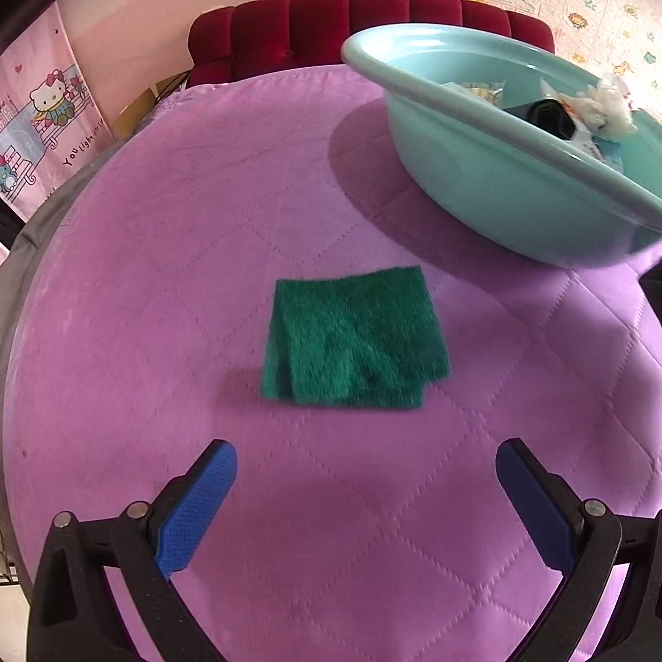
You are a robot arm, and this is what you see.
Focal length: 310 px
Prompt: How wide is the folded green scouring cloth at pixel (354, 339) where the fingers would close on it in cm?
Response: ~7.7 cm

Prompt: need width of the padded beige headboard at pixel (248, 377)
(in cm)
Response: Can't see any padded beige headboard

